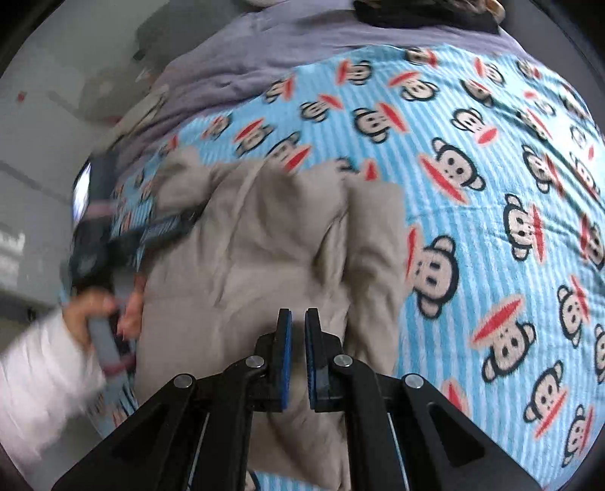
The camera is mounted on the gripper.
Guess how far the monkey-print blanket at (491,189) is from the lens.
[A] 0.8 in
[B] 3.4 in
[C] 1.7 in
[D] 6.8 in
[D] 6.8 in

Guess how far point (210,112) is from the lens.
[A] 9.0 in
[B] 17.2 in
[B] 17.2 in

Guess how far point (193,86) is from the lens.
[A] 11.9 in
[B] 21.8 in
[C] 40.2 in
[B] 21.8 in

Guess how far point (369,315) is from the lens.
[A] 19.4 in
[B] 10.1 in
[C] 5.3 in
[C] 5.3 in

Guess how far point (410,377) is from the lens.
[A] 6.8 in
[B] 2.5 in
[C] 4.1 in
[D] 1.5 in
[B] 2.5 in

